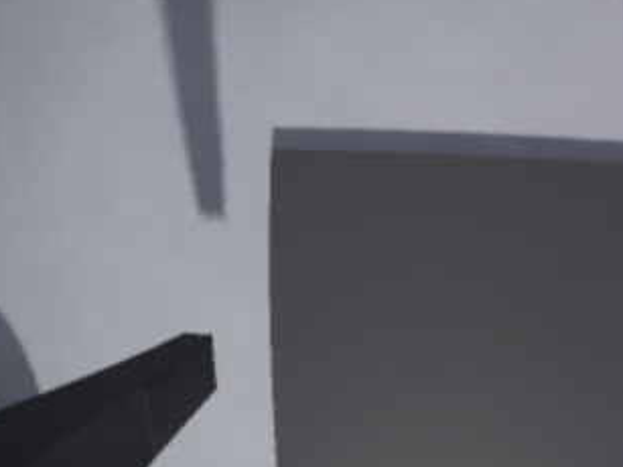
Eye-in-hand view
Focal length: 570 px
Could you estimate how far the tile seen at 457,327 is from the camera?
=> 0.137 m
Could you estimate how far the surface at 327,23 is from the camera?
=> 0.138 m
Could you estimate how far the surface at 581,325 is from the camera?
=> 0.131 m
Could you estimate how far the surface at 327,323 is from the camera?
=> 0.144 m
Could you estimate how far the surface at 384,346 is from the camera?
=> 0.141 m
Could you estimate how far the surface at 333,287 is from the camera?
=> 0.142 m
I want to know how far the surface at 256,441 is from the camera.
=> 0.155 m
